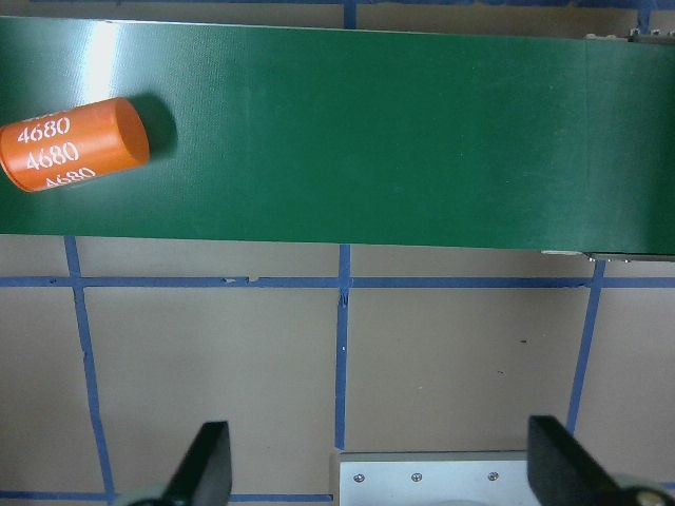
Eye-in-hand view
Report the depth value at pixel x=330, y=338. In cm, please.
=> about 47 centimetres
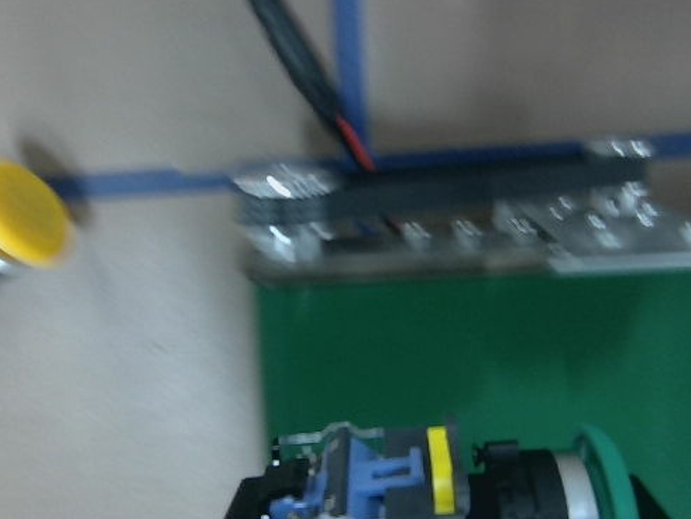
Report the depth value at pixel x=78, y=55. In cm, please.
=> about 22 centimetres
